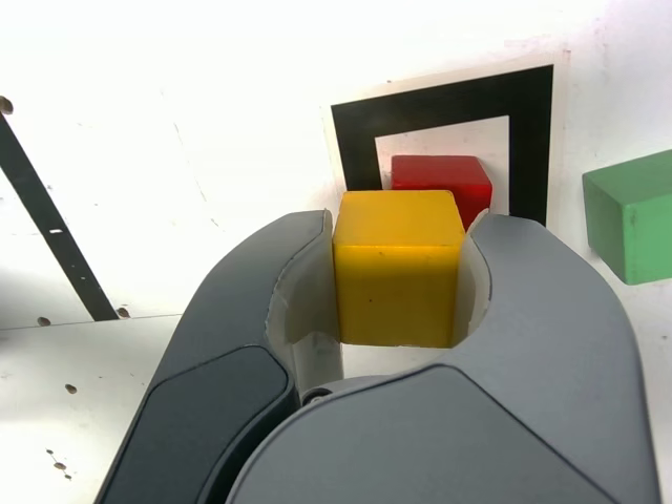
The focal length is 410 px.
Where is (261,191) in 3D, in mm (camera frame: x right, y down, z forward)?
(-38, -32, 218)

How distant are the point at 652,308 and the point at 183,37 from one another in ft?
0.918

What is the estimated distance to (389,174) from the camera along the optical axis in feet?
0.674

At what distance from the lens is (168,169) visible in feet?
0.712

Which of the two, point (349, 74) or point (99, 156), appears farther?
point (99, 156)

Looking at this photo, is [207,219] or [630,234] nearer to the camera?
[630,234]

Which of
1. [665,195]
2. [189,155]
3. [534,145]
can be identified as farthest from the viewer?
[189,155]

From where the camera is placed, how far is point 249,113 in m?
0.198

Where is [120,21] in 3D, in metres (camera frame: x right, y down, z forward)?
(-0.096, -0.105, 0.184)

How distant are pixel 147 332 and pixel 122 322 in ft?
0.059

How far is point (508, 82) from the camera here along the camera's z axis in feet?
0.586

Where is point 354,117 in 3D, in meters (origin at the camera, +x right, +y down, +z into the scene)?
(0.010, -0.064, 0.193)

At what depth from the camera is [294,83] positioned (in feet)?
0.620

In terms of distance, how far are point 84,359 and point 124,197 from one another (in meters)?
0.146

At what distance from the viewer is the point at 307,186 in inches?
8.39

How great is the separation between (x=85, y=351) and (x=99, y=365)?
1.5 cm

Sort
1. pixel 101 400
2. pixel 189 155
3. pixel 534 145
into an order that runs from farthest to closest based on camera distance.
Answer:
1. pixel 101 400
2. pixel 189 155
3. pixel 534 145

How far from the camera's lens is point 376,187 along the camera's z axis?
209mm

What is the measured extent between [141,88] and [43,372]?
0.797ft

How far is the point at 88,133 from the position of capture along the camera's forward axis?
0.696 ft

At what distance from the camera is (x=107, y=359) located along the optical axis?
29.6 centimetres

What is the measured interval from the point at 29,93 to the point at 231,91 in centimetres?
10.6

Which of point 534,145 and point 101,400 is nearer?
point 534,145
